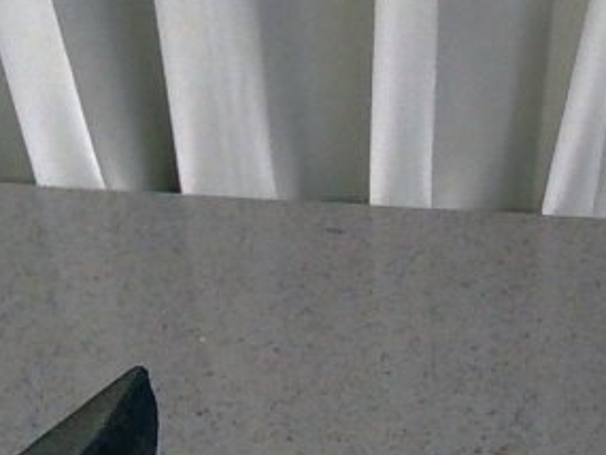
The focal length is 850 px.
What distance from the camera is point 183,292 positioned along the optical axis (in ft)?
1.93

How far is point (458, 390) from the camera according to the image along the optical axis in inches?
19.25

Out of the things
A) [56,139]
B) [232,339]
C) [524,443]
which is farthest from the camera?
[56,139]

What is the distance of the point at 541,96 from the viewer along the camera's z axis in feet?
2.03

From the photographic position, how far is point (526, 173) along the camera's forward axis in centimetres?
65.5

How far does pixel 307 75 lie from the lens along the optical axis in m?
0.65

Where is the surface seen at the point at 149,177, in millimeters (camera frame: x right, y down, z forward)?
(-123, -41, 720)

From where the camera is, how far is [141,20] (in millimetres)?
651

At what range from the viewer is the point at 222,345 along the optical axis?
0.54 m

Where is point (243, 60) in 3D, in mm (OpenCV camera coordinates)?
(-40, -117, 608)

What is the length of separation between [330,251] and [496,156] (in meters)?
0.15

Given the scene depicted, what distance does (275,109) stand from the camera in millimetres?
637

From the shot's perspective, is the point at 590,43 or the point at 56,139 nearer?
the point at 590,43

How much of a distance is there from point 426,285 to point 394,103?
135 millimetres

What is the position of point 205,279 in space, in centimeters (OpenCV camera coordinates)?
(-6.5, 3.6, 60.1)

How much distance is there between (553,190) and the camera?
632 mm

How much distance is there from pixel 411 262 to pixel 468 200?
0.295 feet

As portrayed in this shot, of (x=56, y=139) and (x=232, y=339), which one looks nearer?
(x=232, y=339)

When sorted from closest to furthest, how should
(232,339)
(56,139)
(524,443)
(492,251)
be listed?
(524,443), (232,339), (492,251), (56,139)

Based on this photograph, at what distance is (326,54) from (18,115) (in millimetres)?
250

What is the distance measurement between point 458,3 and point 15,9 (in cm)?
30.9

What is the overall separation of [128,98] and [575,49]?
33.8cm
